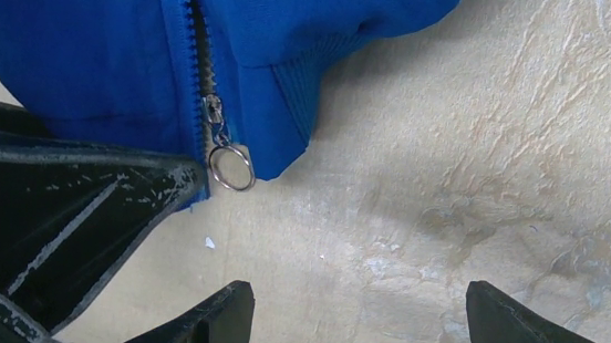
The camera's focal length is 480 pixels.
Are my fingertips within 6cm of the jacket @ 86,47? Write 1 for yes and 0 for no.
0

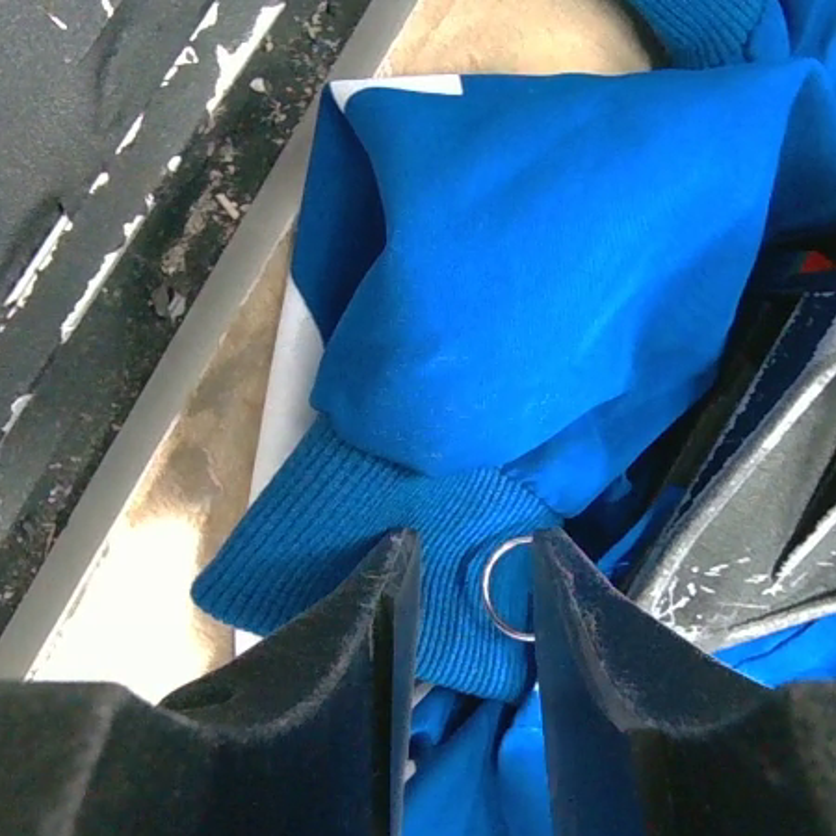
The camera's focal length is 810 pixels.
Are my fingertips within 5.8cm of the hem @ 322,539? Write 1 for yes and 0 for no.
1

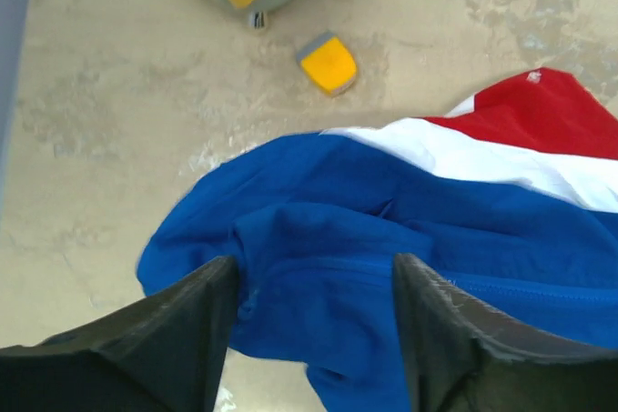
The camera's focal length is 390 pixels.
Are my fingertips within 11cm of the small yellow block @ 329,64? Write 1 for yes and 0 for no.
0

